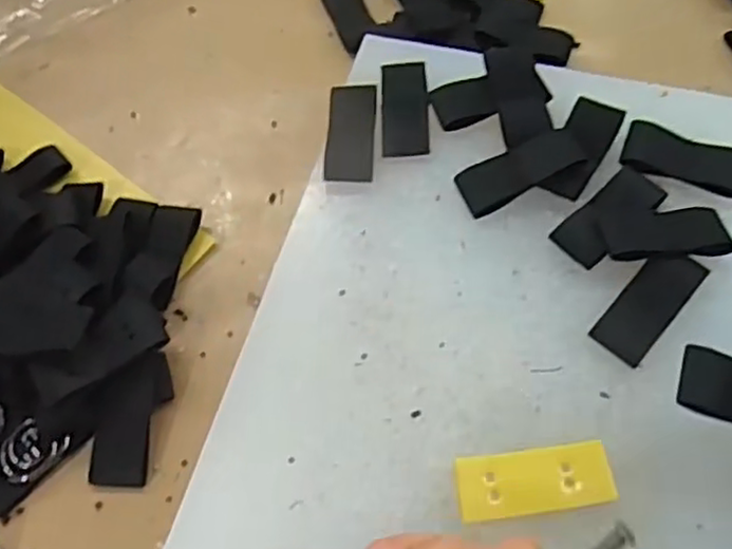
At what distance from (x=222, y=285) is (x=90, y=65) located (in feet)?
0.633

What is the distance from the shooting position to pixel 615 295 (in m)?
0.321

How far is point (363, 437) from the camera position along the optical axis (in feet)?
0.990

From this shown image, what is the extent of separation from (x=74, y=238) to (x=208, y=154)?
9.2 cm

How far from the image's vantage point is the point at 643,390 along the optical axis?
301 millimetres

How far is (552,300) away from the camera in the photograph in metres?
0.326

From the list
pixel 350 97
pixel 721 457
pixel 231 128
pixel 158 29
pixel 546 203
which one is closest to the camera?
pixel 721 457

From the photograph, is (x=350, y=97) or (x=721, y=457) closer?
(x=721, y=457)

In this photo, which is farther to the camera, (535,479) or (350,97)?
(350,97)

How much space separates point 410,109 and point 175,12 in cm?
20.8

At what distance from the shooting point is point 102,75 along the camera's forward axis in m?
0.461

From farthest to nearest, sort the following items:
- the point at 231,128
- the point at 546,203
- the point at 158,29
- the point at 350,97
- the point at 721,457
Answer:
1. the point at 158,29
2. the point at 231,128
3. the point at 350,97
4. the point at 546,203
5. the point at 721,457

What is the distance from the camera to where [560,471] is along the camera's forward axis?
289 millimetres

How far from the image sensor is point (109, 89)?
455 mm

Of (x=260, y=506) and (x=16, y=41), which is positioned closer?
(x=260, y=506)

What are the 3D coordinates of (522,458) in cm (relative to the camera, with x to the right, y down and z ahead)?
(6.5, 7.7, 29.3)

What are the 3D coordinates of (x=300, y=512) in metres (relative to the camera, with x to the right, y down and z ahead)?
(-0.027, 0.097, 0.289)

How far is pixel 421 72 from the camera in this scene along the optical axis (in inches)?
15.44

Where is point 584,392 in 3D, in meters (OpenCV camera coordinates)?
(0.095, 0.051, 0.304)

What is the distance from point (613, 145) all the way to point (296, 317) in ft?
0.602

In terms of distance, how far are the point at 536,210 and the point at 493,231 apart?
0.078 ft

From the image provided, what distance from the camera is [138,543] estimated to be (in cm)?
32.5

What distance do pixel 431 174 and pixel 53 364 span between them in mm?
203
